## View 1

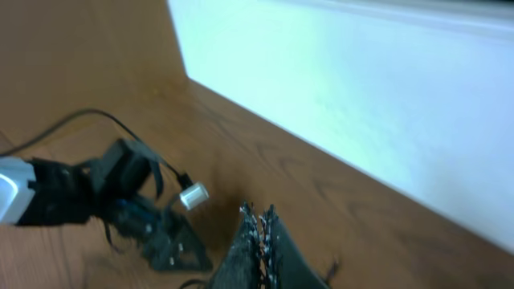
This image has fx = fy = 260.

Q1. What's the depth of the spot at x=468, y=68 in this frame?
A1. Around 37.6 centimeters.

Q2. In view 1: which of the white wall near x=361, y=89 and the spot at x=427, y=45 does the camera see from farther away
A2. The white wall near x=361, y=89 lies farther out.

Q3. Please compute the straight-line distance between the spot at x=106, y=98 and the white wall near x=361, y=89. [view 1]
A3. About 81.8 centimeters.

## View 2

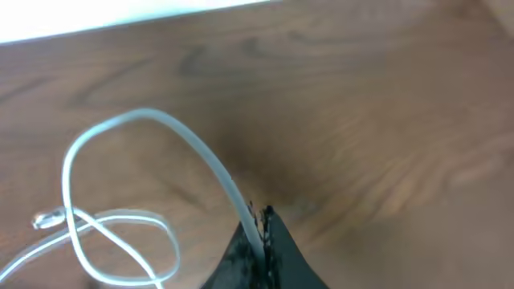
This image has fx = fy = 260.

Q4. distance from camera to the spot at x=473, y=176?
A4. Roughly 34.9 centimeters.

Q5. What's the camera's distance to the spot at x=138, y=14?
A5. About 34.6 centimeters from the camera.

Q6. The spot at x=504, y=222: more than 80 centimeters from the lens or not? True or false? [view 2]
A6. False

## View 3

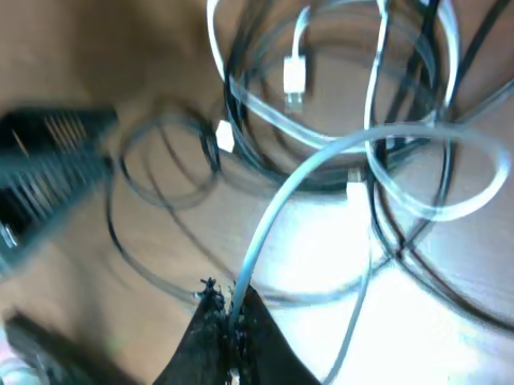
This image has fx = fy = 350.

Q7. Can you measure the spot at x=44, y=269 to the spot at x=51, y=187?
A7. Close to 35.5 centimeters.

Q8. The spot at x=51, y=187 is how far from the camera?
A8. 17.3 centimeters or so.

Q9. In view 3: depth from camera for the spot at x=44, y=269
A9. Its depth is about 45.5 centimeters.

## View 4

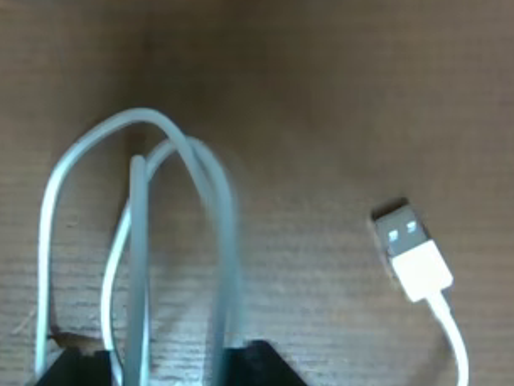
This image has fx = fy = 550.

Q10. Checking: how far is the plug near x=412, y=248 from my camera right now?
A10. Its depth is about 18.0 centimeters.

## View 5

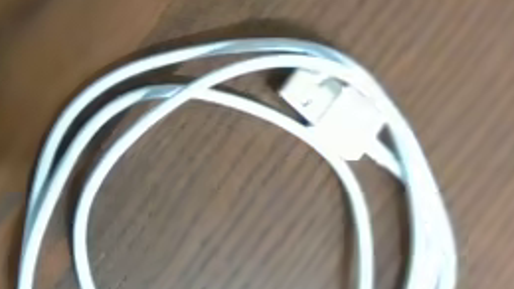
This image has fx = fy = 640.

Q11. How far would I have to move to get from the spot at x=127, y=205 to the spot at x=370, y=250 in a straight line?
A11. Around 6.3 centimeters, point to point.

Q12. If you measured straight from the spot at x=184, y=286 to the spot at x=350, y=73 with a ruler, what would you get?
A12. Estimated: 6.5 centimeters.

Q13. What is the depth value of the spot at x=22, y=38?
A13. It's 14.4 centimeters away.

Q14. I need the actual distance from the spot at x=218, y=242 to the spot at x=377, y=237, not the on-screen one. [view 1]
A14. Somewhere around 31.7 centimeters.

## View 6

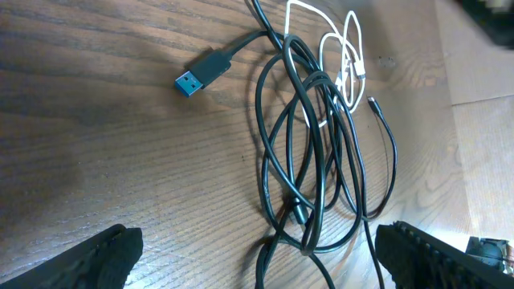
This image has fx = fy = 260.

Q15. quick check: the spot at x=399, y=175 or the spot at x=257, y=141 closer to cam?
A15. Pretty sure it's the spot at x=257, y=141.

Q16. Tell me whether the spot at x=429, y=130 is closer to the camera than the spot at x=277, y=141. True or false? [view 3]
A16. True

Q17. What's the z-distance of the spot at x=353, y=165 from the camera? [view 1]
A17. Around 65.1 centimeters.

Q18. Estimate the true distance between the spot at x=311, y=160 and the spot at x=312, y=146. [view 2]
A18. Estimated: 1.9 centimeters.

